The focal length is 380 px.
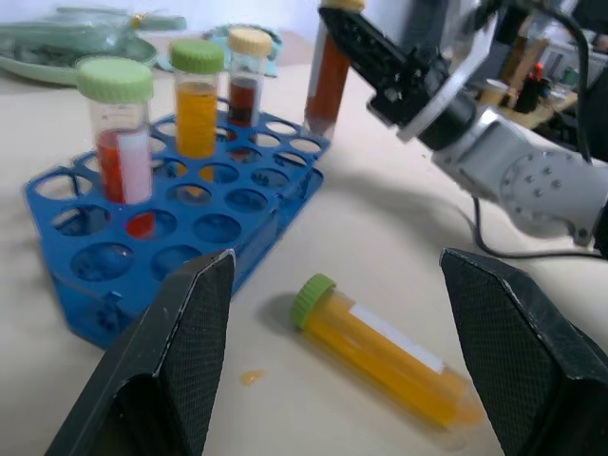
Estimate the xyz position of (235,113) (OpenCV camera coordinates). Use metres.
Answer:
(-0.059, -0.100, 0.317)

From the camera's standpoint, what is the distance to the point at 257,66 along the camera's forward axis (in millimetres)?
290

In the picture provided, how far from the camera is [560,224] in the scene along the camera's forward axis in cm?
26.2

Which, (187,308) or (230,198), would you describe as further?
(230,198)

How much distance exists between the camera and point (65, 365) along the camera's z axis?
0.584 feet

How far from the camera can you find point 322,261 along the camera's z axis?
10.66 inches

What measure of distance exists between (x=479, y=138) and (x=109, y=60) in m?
0.255

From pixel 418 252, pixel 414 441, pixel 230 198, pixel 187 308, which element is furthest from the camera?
pixel 418 252

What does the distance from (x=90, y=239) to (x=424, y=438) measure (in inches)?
7.55

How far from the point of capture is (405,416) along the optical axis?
0.614 feet

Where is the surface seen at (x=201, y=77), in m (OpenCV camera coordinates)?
(-0.064, -0.095, 0.232)

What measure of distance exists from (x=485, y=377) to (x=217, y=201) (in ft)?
0.608

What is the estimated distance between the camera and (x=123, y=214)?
0.686 feet

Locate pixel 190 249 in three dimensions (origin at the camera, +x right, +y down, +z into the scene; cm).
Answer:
(-6.0, 1.0, 19.9)

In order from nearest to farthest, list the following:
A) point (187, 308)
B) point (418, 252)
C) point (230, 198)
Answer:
point (187, 308)
point (230, 198)
point (418, 252)

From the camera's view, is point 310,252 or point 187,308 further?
point 310,252

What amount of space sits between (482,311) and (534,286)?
1.3 cm

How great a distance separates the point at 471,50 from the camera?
0.873ft

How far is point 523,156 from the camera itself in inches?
10.84

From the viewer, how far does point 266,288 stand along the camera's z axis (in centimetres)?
24.1

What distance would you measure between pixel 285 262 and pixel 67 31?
1.288 feet

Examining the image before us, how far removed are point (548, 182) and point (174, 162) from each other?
0.264 metres
